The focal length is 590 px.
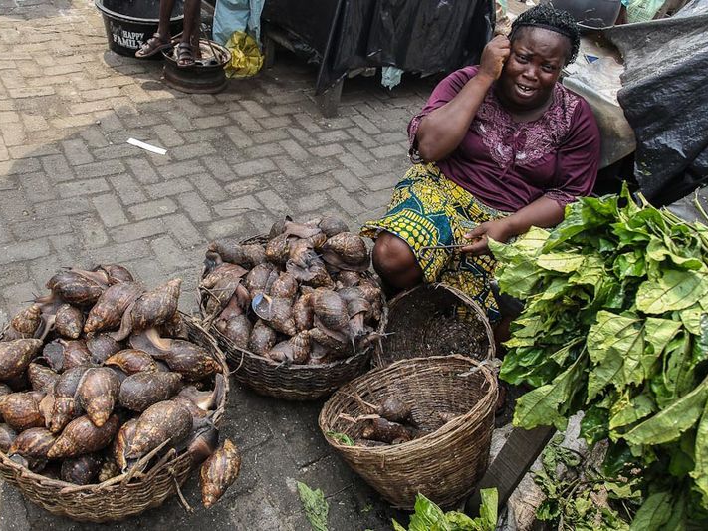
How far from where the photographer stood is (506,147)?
9.95ft

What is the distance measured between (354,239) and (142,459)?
4.66 feet

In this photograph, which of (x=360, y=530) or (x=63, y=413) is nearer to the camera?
(x=63, y=413)

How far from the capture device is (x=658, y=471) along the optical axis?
1.48 meters

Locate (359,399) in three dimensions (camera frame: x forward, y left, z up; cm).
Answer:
(249, -3, -57)

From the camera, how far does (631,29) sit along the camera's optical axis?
3.22 meters

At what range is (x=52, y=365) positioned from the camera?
7.40 ft

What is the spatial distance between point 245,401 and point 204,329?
1.73 ft

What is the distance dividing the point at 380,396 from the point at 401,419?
15 cm

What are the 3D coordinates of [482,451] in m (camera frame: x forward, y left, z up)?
(2.37, -0.52, -0.76)

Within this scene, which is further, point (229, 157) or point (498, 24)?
point (498, 24)

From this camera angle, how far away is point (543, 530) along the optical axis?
2.18m

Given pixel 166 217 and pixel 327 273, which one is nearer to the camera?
pixel 327 273

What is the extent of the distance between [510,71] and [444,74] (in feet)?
11.7

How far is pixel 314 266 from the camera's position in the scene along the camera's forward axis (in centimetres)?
285

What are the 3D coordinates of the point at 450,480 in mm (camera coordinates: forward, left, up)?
(2325, -384, -855)

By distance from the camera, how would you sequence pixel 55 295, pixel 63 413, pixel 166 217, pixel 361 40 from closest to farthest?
1. pixel 63 413
2. pixel 55 295
3. pixel 166 217
4. pixel 361 40

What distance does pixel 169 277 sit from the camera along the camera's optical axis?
135 inches

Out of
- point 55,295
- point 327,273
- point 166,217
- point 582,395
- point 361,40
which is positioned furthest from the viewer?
point 361,40

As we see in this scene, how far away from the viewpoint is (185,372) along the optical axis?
2.29 metres

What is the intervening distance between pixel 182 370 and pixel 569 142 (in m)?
2.17

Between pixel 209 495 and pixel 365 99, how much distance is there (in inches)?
176

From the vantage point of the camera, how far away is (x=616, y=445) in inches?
58.2
